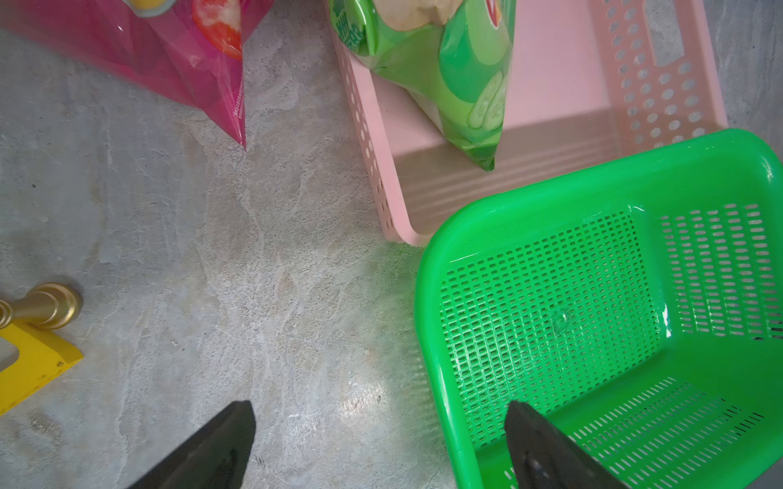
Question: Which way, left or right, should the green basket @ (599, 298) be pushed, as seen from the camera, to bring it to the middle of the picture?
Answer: left

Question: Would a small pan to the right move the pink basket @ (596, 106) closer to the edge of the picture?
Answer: no

